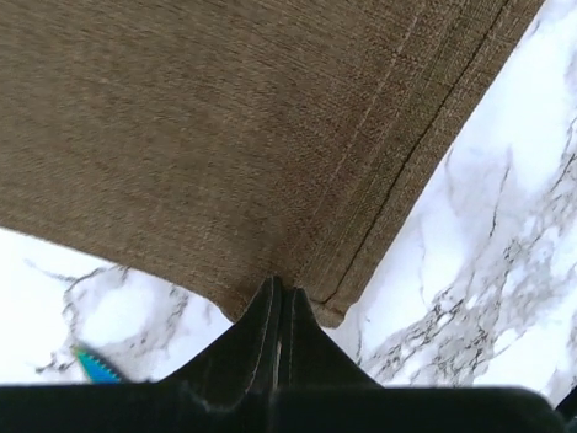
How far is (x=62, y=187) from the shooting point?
158 mm

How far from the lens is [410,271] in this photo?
0.171m

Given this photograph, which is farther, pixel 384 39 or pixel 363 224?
pixel 363 224

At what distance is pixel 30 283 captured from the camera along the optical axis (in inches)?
7.01

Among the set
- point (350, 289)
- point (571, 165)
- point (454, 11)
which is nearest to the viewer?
point (454, 11)

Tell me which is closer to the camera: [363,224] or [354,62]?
[354,62]

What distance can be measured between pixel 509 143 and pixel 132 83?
11.4cm

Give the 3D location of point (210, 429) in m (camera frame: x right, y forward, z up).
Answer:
(-0.007, 0.044, -0.020)

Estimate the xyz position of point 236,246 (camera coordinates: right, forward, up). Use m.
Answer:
(-0.018, 0.169, -0.011)

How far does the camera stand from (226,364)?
0.279 ft

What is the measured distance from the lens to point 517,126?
144 mm

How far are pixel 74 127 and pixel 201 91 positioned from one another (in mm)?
40

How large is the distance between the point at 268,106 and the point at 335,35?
0.027m

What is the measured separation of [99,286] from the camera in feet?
0.584

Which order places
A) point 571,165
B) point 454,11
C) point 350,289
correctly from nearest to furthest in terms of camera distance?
point 454,11, point 571,165, point 350,289

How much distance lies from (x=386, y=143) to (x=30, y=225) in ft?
0.397

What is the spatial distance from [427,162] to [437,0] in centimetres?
4.7

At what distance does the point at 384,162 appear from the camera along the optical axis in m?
0.151

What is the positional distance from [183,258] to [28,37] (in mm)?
80

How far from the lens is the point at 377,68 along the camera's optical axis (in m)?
0.137

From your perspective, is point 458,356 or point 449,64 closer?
point 449,64

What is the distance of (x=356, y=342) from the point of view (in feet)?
0.619

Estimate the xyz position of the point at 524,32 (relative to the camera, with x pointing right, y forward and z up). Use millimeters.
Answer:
(65, 130, 50)
